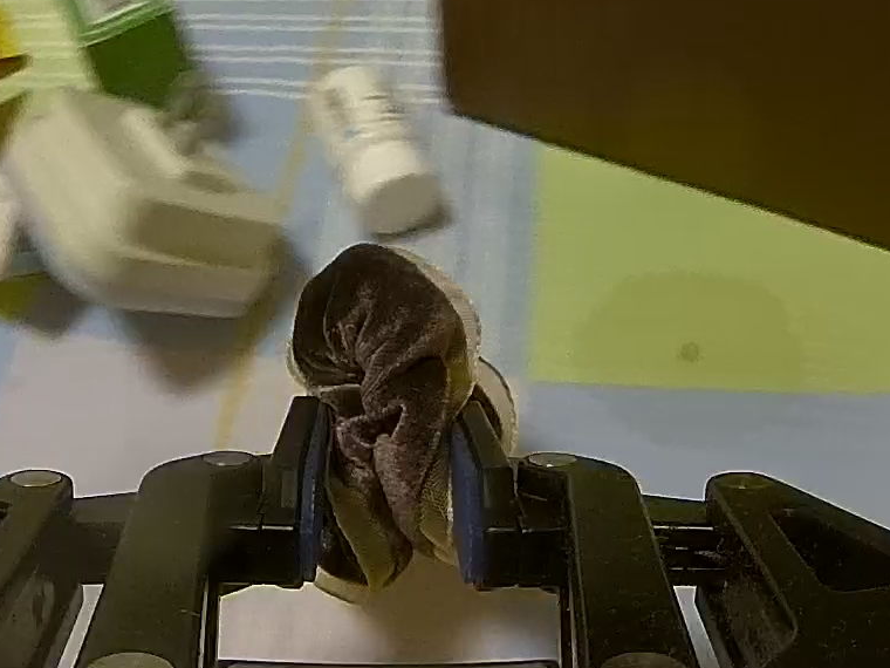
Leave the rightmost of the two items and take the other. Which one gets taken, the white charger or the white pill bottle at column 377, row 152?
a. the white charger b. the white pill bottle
a. the white charger
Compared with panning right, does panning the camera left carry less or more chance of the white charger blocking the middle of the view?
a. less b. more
b. more
